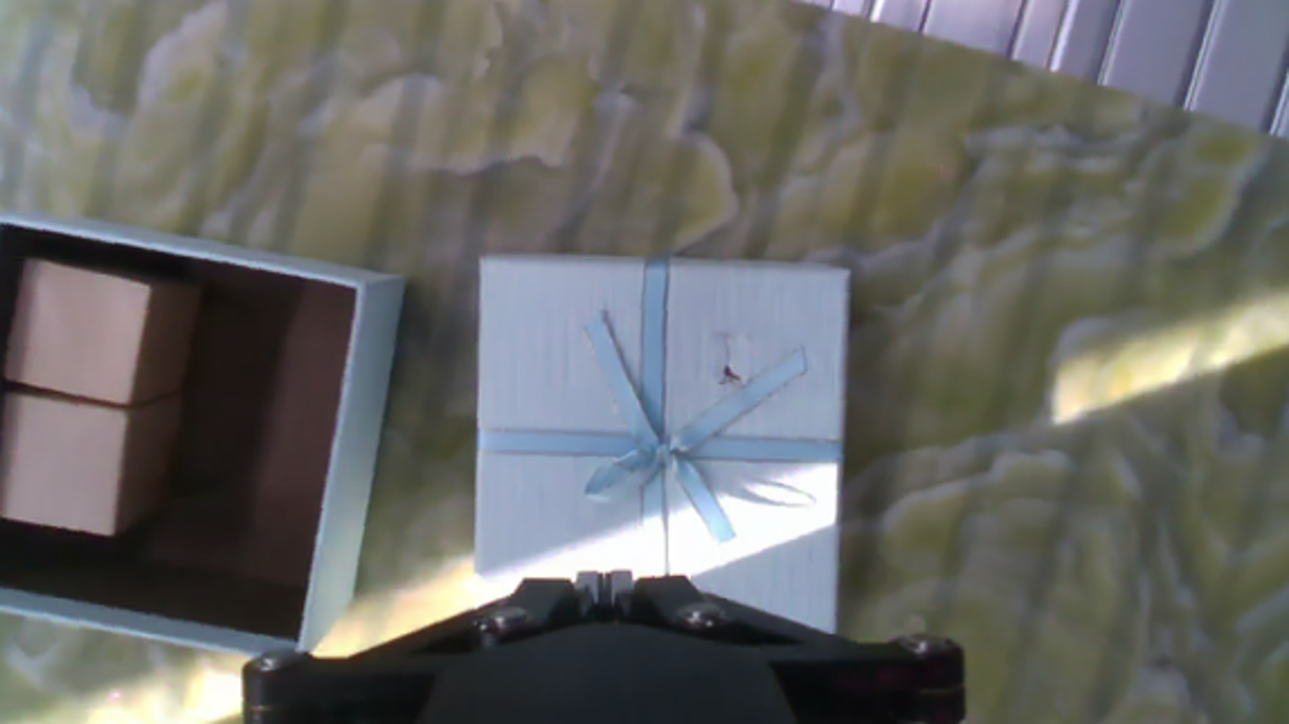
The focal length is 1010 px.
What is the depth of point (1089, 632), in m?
0.44
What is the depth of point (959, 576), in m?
0.43
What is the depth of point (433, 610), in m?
0.43
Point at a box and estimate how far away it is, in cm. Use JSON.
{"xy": [286, 387], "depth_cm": 42.6}
